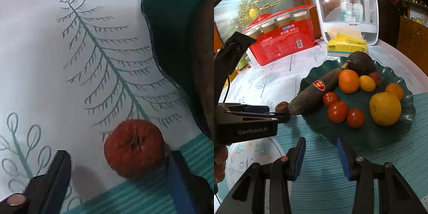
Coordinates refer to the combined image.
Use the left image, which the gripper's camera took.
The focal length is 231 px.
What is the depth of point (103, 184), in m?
0.127
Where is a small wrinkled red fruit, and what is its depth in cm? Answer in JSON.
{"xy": [134, 152], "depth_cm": 10.9}
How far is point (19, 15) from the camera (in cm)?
16.8
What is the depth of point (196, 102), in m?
0.117
